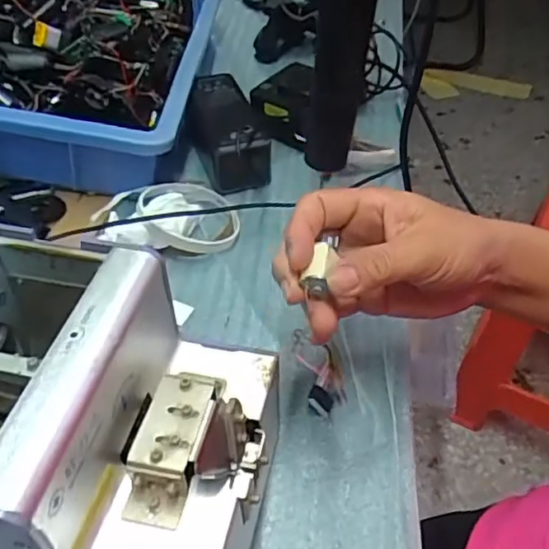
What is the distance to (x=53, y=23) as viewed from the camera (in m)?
0.535

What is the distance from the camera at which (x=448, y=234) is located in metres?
0.328

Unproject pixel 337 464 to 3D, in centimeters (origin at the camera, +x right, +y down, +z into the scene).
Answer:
(3.8, 11.3, 36.8)

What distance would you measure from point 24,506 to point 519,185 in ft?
5.518

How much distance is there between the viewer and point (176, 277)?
1.538 feet

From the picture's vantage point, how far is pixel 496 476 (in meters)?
1.108

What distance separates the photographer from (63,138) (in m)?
0.466

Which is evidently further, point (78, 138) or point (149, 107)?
point (149, 107)

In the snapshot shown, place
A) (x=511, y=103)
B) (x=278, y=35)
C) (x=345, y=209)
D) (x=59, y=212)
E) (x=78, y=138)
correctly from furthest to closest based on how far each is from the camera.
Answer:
(x=511, y=103) > (x=278, y=35) > (x=59, y=212) > (x=78, y=138) > (x=345, y=209)

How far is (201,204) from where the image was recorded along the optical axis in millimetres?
511

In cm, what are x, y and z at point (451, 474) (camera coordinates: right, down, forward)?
(32.2, 36.1, 110.5)

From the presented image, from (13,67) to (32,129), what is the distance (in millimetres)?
77

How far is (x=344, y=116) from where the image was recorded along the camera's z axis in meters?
0.430

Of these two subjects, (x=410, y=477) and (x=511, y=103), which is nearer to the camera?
(x=410, y=477)

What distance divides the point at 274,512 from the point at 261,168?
28.5cm

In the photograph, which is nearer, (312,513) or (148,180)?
(312,513)

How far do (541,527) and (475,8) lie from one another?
1831 millimetres

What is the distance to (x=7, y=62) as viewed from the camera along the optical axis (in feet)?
1.641

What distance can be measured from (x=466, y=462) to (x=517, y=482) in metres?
0.096

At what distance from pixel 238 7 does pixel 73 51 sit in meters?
0.355

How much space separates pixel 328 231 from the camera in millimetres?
342

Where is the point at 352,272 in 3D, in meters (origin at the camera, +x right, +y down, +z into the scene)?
(0.041, -0.001, 0.313)

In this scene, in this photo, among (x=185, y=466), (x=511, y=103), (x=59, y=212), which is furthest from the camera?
(x=511, y=103)
